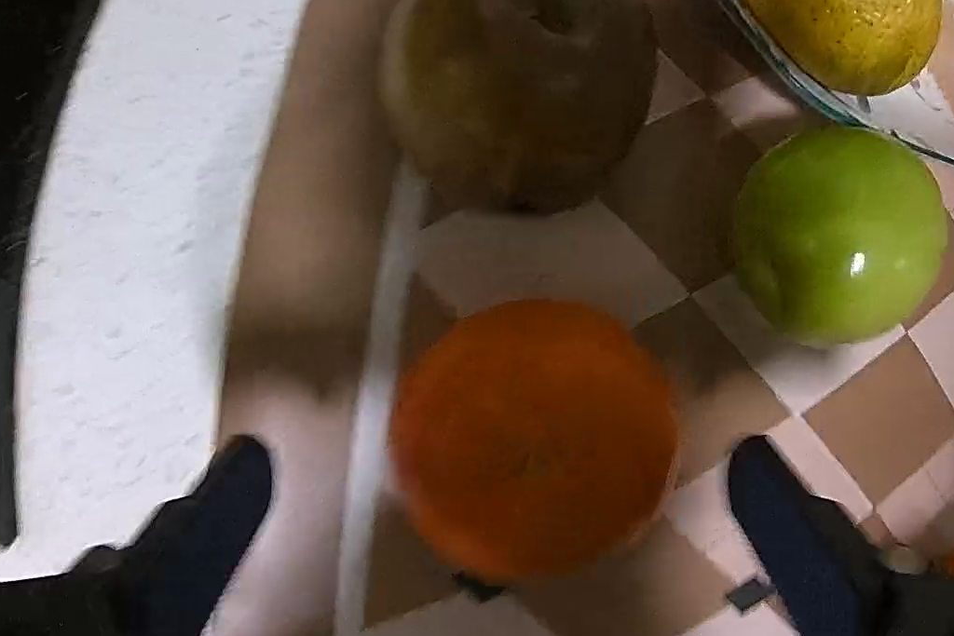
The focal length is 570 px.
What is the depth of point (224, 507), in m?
0.083
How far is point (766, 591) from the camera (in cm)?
14.5
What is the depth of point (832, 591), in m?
0.064
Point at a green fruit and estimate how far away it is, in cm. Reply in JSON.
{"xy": [842, 223], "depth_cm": 10.5}
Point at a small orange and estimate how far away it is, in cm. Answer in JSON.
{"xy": [531, 429], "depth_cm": 10.1}
